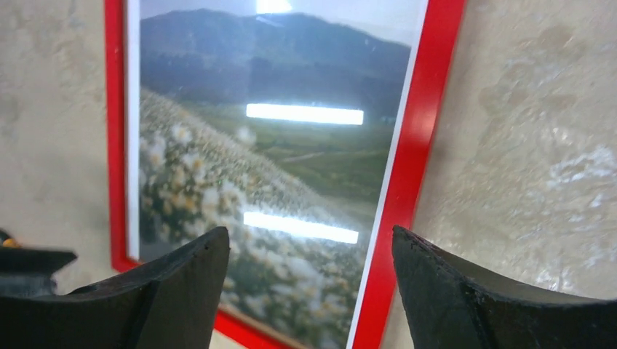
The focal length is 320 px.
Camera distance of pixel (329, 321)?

Its depth is about 27.6 centimeters.

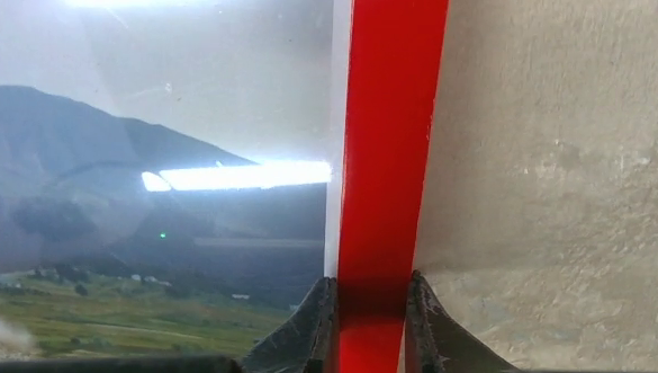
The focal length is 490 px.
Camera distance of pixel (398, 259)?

Its depth is about 12.6 centimeters.

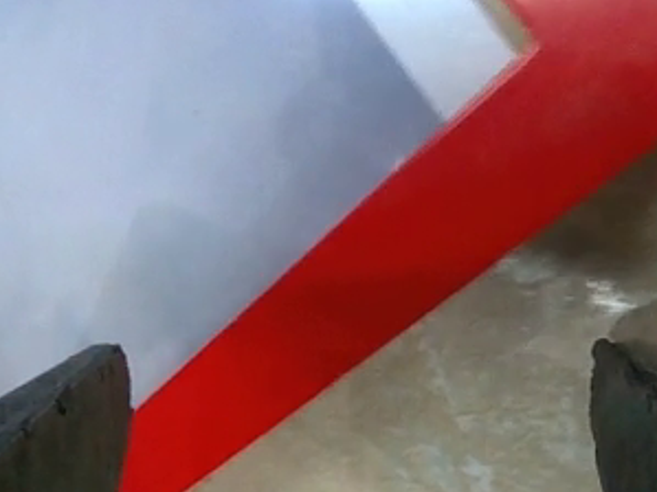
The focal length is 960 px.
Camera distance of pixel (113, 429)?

Its depth is about 14.1 centimeters.

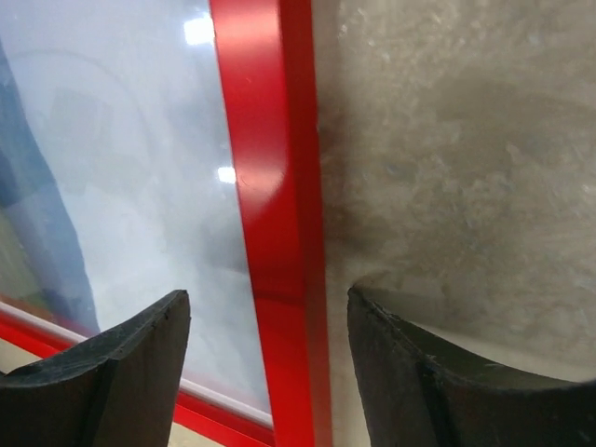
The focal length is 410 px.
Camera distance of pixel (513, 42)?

Its depth is about 9.7 centimeters.

